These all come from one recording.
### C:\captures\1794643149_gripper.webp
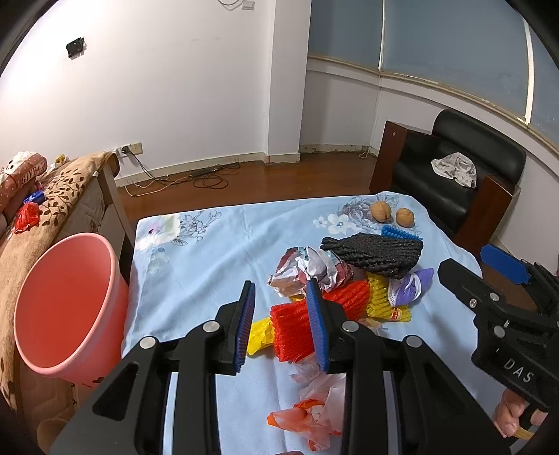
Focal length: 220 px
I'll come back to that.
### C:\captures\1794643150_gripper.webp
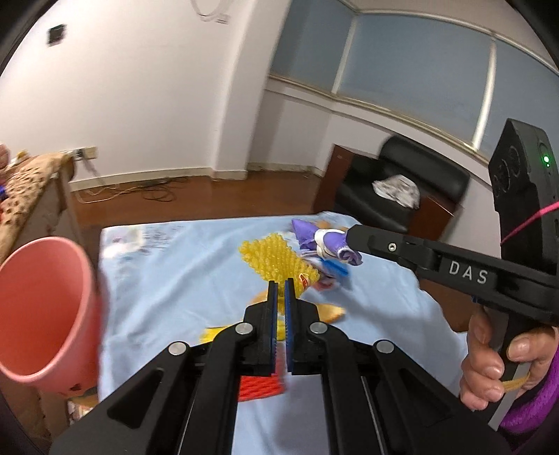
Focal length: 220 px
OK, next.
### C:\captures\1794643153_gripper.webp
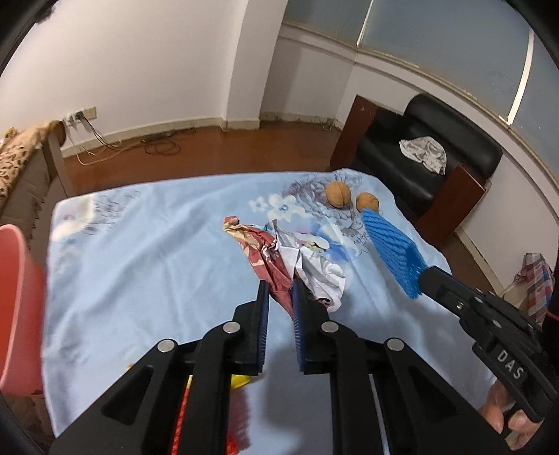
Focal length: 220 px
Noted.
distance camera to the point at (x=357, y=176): 34.3 cm.
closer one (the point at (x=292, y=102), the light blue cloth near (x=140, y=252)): The light blue cloth near (x=140, y=252).
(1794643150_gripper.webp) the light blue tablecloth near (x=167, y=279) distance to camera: 25.3 cm.
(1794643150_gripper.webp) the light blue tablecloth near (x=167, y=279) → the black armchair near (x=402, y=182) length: 151.9 cm.
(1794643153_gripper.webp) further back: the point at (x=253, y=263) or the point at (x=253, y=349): The point at (x=253, y=263).
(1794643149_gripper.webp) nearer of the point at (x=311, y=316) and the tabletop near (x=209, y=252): The point at (x=311, y=316).
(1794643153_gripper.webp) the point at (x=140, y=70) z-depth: 88.4 cm.
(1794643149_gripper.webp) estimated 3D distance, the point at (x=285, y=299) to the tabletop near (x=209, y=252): 11.8 cm.
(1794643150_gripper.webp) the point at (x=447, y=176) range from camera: 115.5 cm.
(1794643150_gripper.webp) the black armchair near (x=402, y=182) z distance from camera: 131.4 cm.
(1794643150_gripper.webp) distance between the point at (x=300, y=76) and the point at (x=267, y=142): 77.0 cm.
